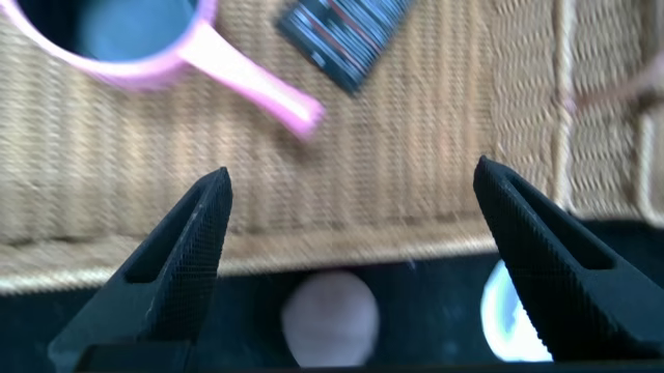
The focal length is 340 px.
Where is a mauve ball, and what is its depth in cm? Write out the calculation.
Pixel: (330, 309)
Endpoints: (282, 320), (378, 318)
Size in the image = sqrt((378 - 282)^2 + (320 - 318)^2) = 96 px
True size ≈ 6.7 cm
Depth = focal length * true size / size in the image = 340 * 6.7 / 96 = 23.7 cm
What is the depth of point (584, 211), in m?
0.315
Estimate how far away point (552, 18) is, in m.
0.243
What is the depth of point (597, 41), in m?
0.303
